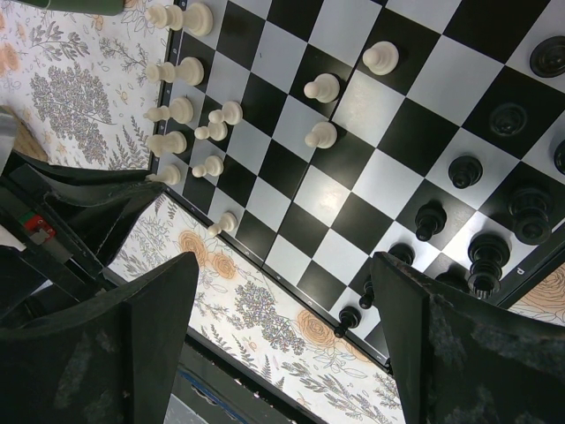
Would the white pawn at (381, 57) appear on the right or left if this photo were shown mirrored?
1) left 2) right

1

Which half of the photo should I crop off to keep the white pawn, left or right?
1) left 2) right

1

